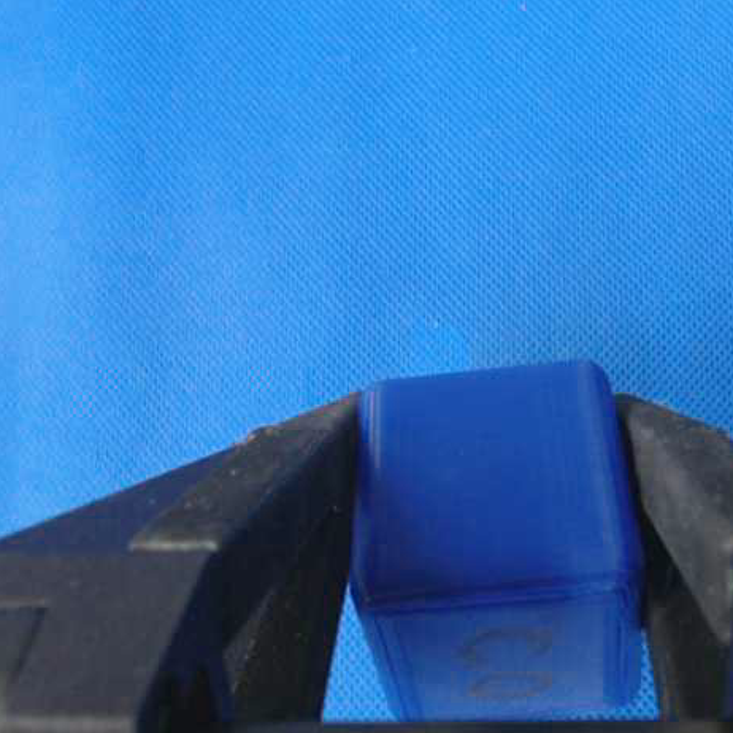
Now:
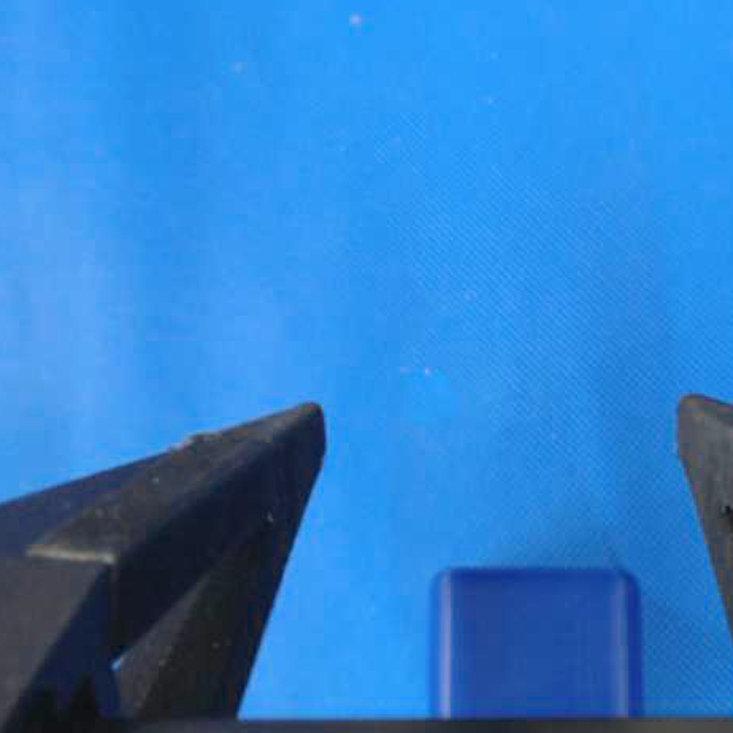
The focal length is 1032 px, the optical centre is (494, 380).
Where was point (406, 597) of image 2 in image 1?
hidden
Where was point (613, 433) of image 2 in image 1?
hidden
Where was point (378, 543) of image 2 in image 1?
hidden
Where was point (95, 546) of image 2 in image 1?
on the gripper
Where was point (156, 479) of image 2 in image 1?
on the gripper
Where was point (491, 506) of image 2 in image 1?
hidden
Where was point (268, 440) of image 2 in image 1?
on the gripper
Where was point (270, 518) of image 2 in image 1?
on the gripper
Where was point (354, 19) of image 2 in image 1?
out of view
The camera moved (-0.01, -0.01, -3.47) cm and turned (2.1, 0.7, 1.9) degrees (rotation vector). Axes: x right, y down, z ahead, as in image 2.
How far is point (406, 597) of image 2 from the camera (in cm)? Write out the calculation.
In image 1: hidden, so can't triangulate
Estimated depth ≈ 22.9 cm
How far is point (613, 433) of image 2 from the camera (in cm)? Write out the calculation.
In image 1: hidden, so can't triangulate
Estimated depth ≈ 22.8 cm
